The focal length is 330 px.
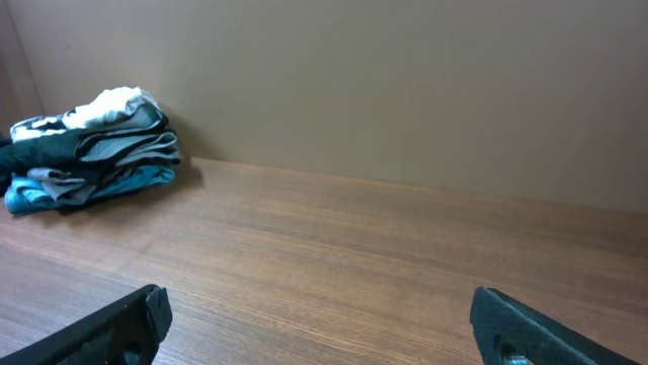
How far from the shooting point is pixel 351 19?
532 mm

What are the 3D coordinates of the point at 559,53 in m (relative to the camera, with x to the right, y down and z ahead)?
(0.336, -0.180, 0.457)

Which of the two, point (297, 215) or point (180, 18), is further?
point (180, 18)

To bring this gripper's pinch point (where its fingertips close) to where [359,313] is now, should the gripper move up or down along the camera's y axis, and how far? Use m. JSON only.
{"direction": "down", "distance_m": 0.101}

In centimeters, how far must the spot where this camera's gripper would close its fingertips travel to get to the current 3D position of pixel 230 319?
27.2

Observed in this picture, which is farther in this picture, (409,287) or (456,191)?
(456,191)

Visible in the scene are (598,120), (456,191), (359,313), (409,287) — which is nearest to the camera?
(359,313)

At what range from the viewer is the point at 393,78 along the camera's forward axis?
21.59 inches

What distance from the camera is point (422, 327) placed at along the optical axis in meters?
0.317

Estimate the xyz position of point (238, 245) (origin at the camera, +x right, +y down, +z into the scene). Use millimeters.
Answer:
(-112, 88, 446)

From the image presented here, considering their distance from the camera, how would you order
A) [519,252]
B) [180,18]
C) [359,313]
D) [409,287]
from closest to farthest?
[359,313] < [409,287] < [519,252] < [180,18]

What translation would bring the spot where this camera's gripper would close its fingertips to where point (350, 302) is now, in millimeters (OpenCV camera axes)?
(32, 94, 254)

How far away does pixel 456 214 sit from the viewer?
20.13 inches

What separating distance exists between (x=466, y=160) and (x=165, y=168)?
548mm

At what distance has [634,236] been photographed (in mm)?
449

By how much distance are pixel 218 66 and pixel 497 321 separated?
0.670 m

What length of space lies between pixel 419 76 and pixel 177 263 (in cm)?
45.4

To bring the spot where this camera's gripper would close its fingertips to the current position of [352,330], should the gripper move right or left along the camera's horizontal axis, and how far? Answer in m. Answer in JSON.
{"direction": "right", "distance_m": 0.031}

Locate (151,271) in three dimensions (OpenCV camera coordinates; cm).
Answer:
(-20.8, 11.0, 40.0)

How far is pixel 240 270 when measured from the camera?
40.0 cm

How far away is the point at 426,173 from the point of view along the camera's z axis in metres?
0.597

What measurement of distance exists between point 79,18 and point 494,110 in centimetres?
86.5

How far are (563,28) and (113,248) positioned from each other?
2.241 ft

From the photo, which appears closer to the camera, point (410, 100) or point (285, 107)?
point (410, 100)

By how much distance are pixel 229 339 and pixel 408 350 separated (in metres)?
0.166

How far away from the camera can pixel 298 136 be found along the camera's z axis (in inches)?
25.72

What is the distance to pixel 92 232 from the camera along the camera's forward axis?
0.477m
